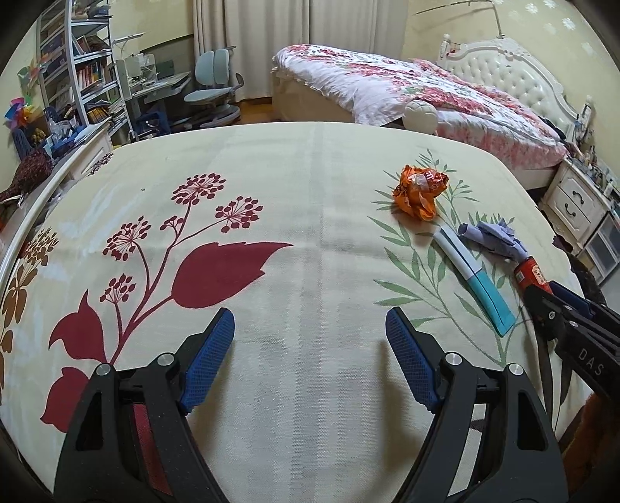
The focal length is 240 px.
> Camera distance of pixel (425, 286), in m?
0.14 m.
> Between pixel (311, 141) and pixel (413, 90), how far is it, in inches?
About 20 in, straight-line.
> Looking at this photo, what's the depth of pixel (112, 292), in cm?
Close to 13 cm.
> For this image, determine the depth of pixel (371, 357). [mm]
114 mm or so.
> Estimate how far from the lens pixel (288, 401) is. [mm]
I'd estimate 99 mm.
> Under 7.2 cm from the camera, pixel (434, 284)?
no
